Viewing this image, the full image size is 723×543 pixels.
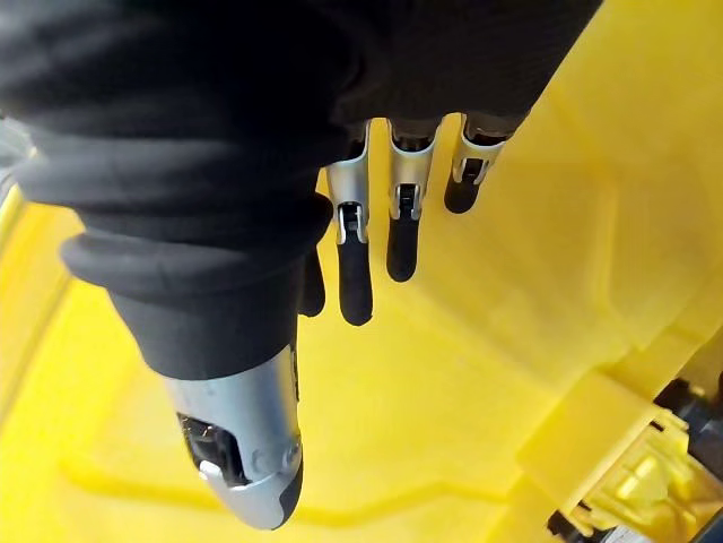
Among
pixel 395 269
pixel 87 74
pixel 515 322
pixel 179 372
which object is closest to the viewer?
pixel 87 74

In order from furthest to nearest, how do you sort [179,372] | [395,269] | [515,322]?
[515,322]
[395,269]
[179,372]

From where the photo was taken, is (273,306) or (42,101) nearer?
(42,101)

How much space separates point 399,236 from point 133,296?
108 millimetres

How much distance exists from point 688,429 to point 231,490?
0.781ft

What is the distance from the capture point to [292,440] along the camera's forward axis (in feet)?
0.227

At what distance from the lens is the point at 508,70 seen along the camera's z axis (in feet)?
0.199

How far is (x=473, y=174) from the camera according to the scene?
5.28 inches

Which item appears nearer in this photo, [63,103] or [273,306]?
[63,103]

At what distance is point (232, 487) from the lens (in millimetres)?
66

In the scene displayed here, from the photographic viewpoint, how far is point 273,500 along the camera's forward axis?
0.069 meters

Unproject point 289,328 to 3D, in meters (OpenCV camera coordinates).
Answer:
(-0.012, 0.009, 0.065)

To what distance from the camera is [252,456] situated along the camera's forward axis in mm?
63

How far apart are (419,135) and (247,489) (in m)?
0.105

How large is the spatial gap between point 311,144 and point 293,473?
0.208 feet

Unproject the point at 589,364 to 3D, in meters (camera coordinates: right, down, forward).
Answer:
(0.149, 0.051, 0.213)

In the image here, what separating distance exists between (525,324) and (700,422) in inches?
4.10

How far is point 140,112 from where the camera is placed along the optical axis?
4.0 cm

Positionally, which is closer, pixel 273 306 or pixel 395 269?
pixel 273 306

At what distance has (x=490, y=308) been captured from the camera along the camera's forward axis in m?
0.188

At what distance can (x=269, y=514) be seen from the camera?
0.234 feet

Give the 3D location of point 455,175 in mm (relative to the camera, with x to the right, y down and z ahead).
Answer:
(42, -44, 139)

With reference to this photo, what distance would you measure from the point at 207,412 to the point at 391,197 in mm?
101
